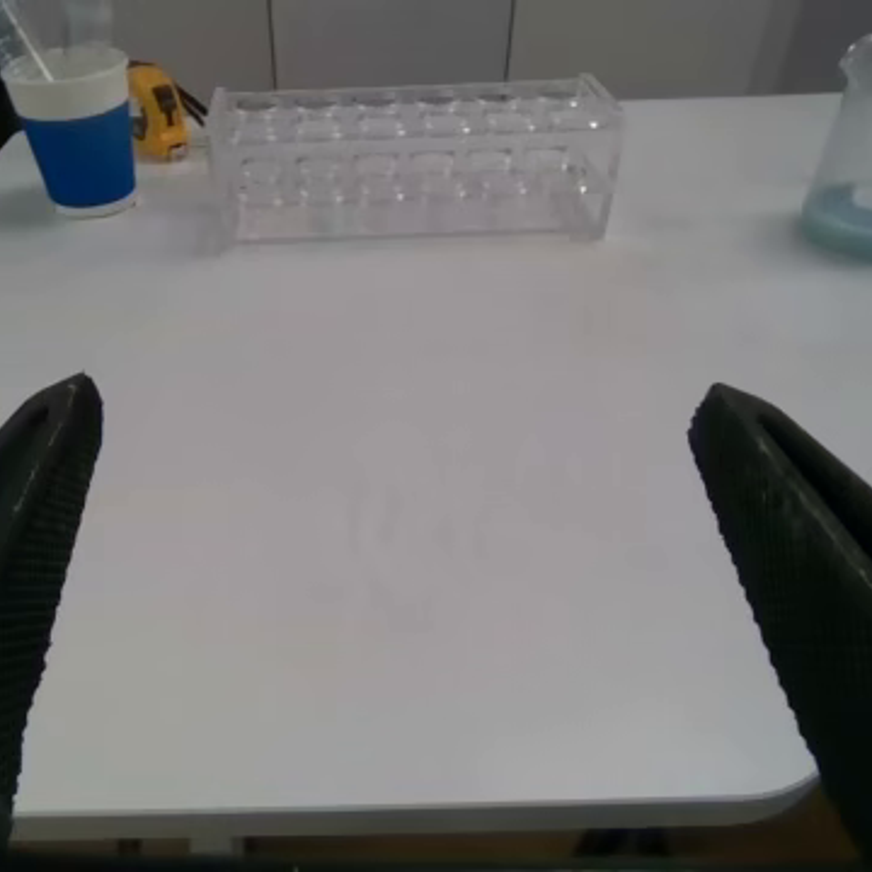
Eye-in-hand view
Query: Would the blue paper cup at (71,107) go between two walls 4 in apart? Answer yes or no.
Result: yes
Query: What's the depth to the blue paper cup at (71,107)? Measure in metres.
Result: 0.474 m
